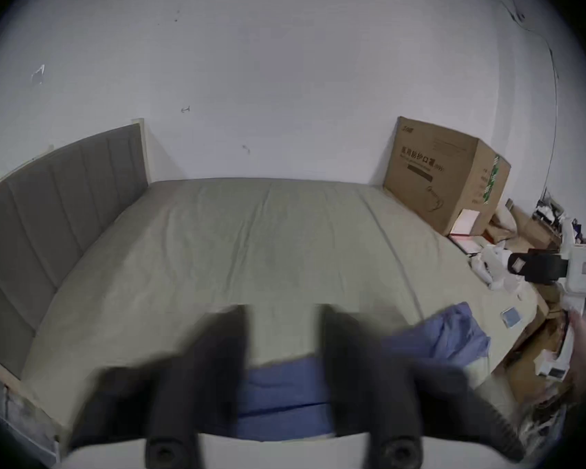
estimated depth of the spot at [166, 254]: 47.7cm
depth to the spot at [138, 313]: 31.4cm
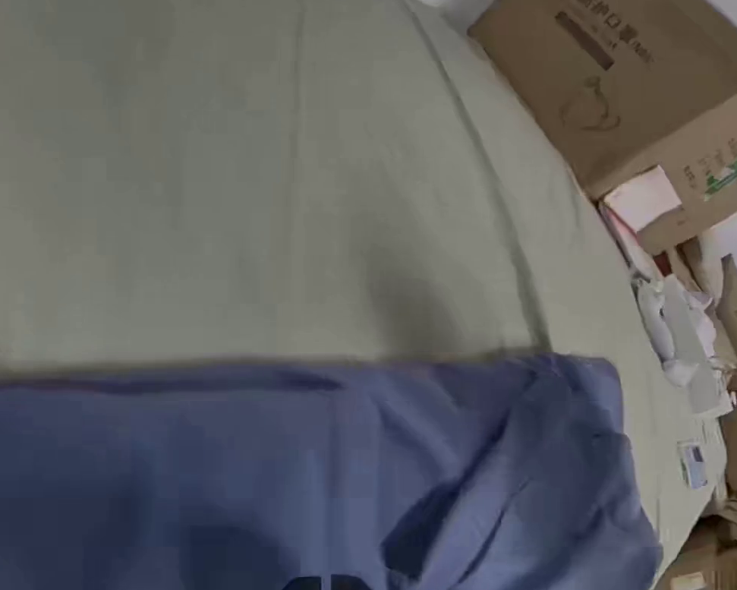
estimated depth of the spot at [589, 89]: 77.6cm
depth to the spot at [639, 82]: 69.2cm
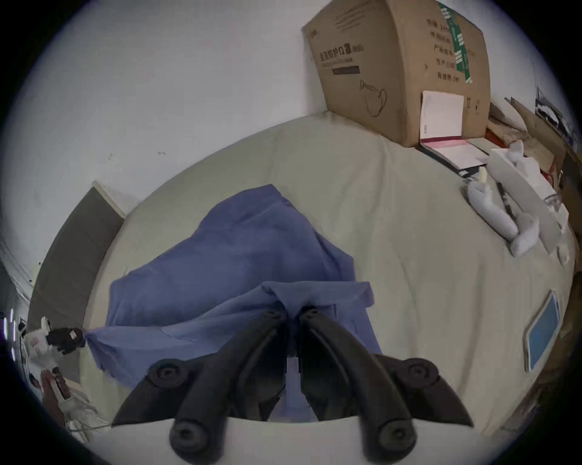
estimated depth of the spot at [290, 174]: 38.8cm
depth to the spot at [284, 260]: 21.6cm
